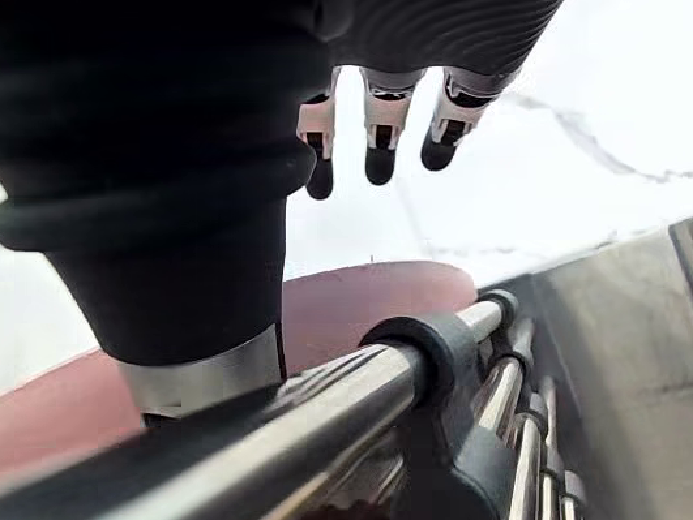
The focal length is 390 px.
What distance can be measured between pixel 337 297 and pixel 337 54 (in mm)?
64

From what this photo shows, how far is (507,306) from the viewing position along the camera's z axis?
0.162 m

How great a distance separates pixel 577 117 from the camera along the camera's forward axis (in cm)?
35.4

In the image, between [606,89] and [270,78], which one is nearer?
[270,78]

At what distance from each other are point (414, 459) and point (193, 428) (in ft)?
0.141

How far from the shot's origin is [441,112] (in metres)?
0.156

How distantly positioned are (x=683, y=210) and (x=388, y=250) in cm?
24.1

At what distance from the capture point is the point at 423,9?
81mm

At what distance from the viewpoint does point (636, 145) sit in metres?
0.335

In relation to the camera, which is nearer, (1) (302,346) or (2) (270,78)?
(2) (270,78)

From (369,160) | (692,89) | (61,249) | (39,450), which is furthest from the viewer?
(692,89)

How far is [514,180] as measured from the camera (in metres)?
0.369

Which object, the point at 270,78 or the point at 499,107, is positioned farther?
the point at 499,107

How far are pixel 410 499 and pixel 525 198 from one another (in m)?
0.345

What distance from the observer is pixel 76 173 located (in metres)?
0.046

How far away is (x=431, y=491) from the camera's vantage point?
69mm

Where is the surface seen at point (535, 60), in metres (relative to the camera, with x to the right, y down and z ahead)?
(0.171, -0.180, 0.371)

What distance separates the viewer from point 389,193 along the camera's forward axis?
415 mm

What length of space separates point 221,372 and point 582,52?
42.0 cm

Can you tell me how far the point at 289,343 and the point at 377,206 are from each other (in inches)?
13.03

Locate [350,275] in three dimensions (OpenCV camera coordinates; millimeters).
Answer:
(1, 5, 132)

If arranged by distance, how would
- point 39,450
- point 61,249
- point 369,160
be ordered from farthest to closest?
point 369,160 → point 39,450 → point 61,249

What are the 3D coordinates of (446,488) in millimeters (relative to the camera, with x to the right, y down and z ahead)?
(17, 40, 68)
